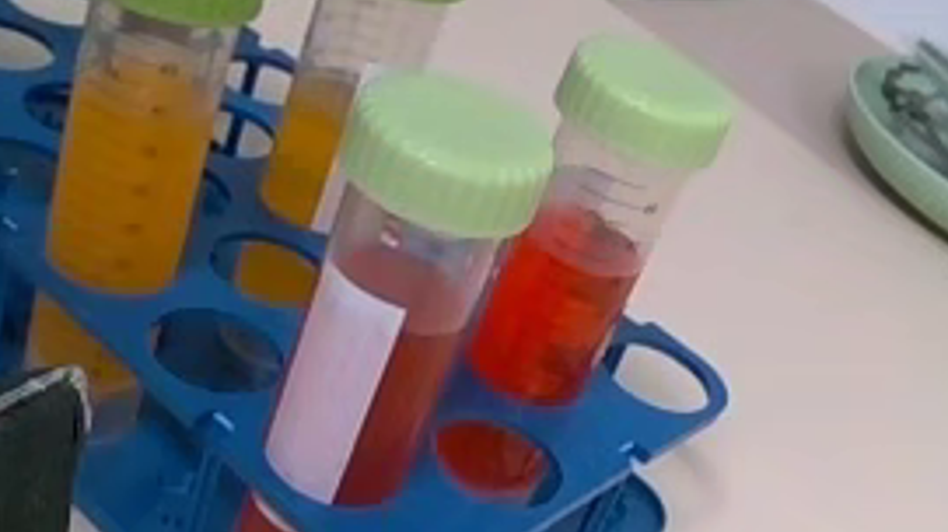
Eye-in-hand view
- Estimate the green cap at (x=442, y=148)'s real width, not how big it looks in the image. Tell me briefly.
- It measures about 32mm.
- the depth at the green cap at (x=442, y=148)? Tell me briefly.
- Looks like 218mm.
